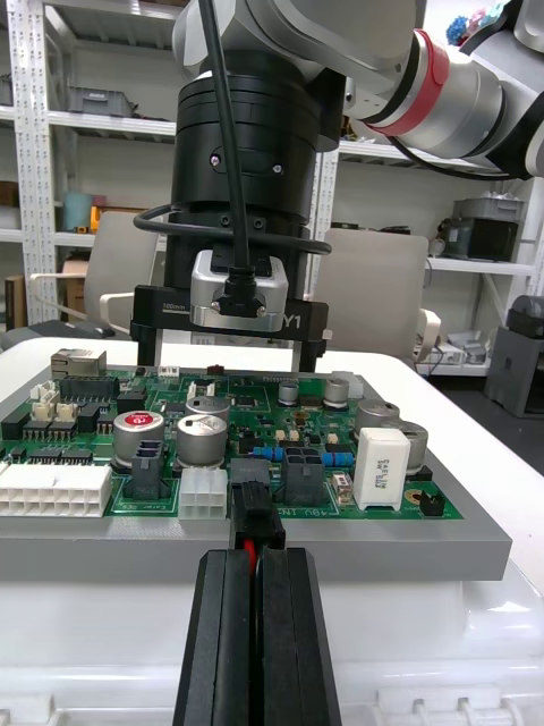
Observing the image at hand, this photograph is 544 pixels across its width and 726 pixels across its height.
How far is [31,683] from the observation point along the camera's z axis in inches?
5.34

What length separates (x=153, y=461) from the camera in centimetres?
14.4

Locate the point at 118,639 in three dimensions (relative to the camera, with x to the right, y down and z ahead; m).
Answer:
(-0.046, 0.086, 0.136)

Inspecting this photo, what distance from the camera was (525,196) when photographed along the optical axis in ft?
8.32

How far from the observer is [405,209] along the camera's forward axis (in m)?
2.76

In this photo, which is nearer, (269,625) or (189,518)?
(269,625)

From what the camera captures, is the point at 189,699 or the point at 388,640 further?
the point at 388,640

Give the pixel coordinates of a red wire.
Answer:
(253, 559)

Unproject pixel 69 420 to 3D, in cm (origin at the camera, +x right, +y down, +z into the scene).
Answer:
(-8.7, 2.6, 19.3)

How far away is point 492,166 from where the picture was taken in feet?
1.17

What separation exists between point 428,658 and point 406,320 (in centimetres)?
166.1

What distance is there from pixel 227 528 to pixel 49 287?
6.782 feet

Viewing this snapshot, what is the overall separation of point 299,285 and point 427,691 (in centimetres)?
19.2

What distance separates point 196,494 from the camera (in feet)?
0.44

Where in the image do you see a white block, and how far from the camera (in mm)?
[382,467], 143 mm

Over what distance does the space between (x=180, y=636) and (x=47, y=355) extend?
0.68 metres

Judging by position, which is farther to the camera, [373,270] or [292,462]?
[373,270]

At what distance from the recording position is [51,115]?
6.647ft

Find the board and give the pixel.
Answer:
[261, 424]

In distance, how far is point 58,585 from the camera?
5.27 inches

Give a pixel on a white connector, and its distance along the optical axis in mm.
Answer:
(204, 494), 135 mm
